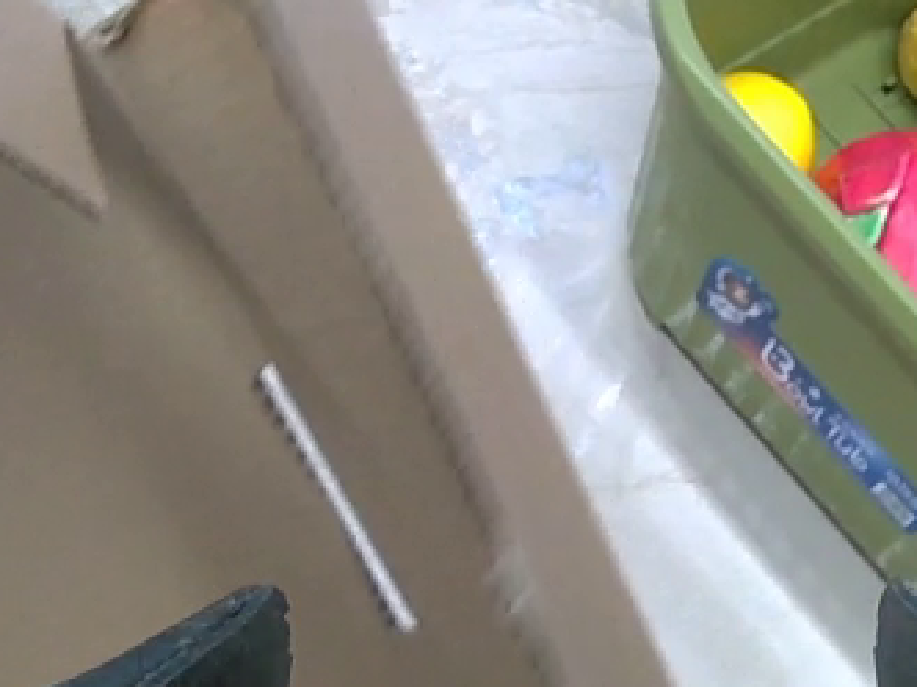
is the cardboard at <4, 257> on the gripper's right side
No.

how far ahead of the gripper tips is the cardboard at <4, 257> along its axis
The cardboard at <4, 257> is 7.8 cm ahead.

